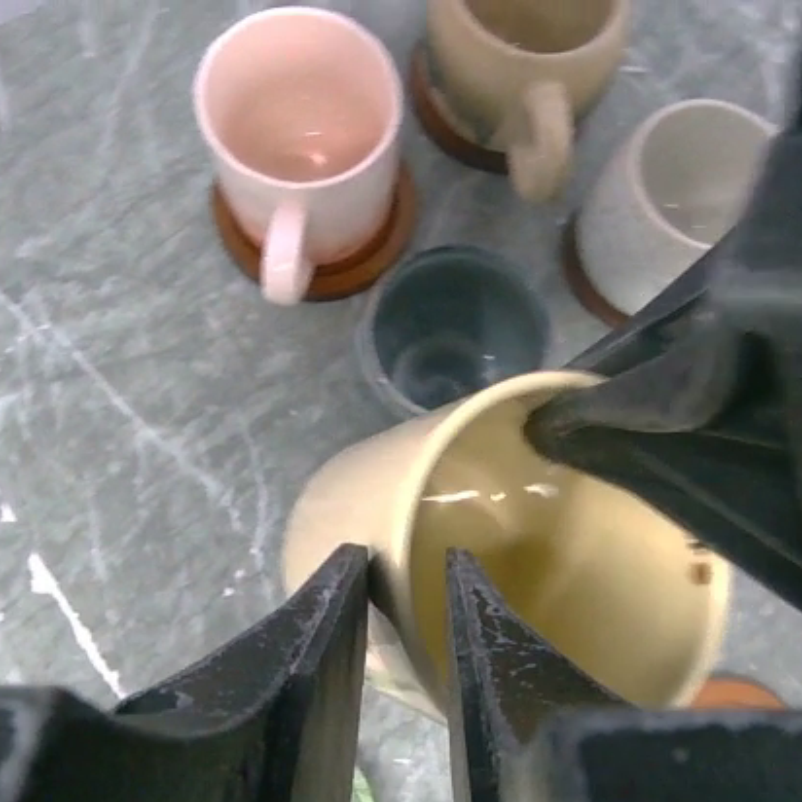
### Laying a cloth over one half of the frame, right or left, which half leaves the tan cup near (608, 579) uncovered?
Left.

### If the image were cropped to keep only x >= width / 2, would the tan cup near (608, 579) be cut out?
No.

